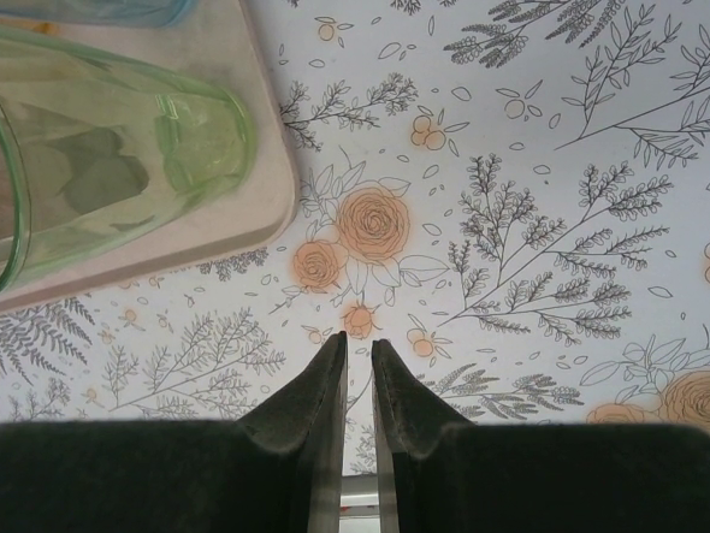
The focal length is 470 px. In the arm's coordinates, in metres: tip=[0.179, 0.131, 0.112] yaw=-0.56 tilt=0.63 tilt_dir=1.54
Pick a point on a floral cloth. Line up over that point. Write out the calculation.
Floral cloth: pixel (524, 203)
Where the gripper would land: (431, 261)
Error right in the picture ≈ 0.041 m
Error up in the picture ≈ 0.032 m
Picture right, in the arm's axes = (cos(yaw), sin(yaw)) = (cos(-0.56), sin(-0.56)) = (0.847, -0.531)
Picture up, in the arm's axes = (-sin(yaw), cos(yaw)) = (0.531, 0.847)
Move = error right × picture right + error up × picture up = 0.041 × (0.847, -0.531) + 0.032 × (0.531, 0.847) = (0.052, 0.005) m
Target = tip + move = (0.179, 0.131) + (0.052, 0.005) = (0.231, 0.136) m
Distance to move = √(0.052² + 0.005²) = 0.052 m
Lined up before moving (within 0.02 m)? 0.052 ≥ 0.02, so no
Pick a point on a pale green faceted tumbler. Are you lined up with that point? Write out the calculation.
Pale green faceted tumbler: pixel (101, 144)
Where the gripper would land: (431, 261)
Error right in the picture ≈ -0.081 m
Error up in the picture ≈ 0.060 m
Picture right, in the arm's axes = (cos(yaw), sin(yaw)) = (cos(-0.56), sin(-0.56)) = (0.847, -0.531)
Picture up, in the arm's axes = (-sin(yaw), cos(yaw)) = (0.531, 0.847)
Move = error right × picture right + error up × picture up = -0.081 × (0.847, -0.531) + 0.060 × (0.531, 0.847) = (-0.037, 0.094) m
Target = tip + move = (0.179, 0.131) + (-0.037, 0.094) = (0.142, 0.225) m
Distance to move = √((-0.037)² + 0.094²) = 0.101 m
Lined up (within 0.02 m)? 0.101 ≥ 0.02, so no
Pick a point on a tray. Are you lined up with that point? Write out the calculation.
Tray: pixel (211, 47)
Where the gripper would land: (431, 261)
Error right in the picture ≈ -0.116 m
Error up in the picture ≈ 0.102 m
Picture right, in the arm's axes = (cos(yaw), sin(yaw)) = (cos(-0.56), sin(-0.56)) = (0.847, -0.531)
Picture up, in the arm's axes = (-sin(yaw), cos(yaw)) = (0.531, 0.847)
Move = error right × picture right + error up × picture up = -0.116 × (0.847, -0.531) + 0.102 × (0.531, 0.847) = (-0.044, 0.148) m
Target = tip + move = (0.179, 0.131) + (-0.044, 0.148) = (0.135, 0.279) m
Distance to move = √((-0.044)² + 0.148²) = 0.154 m
Lined up (within 0.02 m)? 0.154 ≥ 0.02, so no
